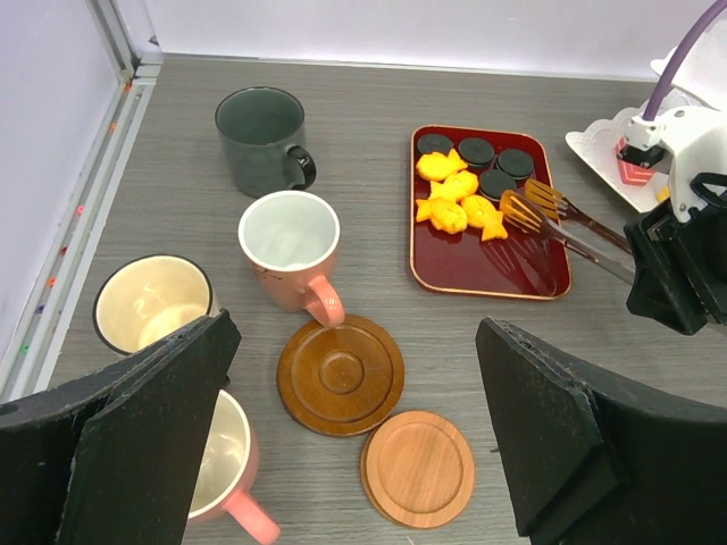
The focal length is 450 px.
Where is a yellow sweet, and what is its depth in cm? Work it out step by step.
Pixel: (435, 165)
Edges: (417, 171), (463, 160)
Apparent span = sqrt((463 - 417)^2 + (171 - 160)^2) = 47 px
Actual span: about 5.8 cm
Depth = focal length * actual span / apparent span = 450 * 5.8 / 47 = 55.5 cm
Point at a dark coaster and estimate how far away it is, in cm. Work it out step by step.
Pixel: (514, 161)
Edges: (500, 153), (532, 173)
Apparent span = sqrt((532 - 500)^2 + (173 - 153)^2) = 38 px
Actual span: about 4.5 cm
Depth = focal length * actual span / apparent span = 450 * 4.5 / 38 = 53.3 cm
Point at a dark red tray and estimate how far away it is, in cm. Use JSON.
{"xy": [524, 266], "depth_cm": 47.8}
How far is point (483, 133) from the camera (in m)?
0.562
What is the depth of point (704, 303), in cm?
31.7
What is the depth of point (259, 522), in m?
0.266
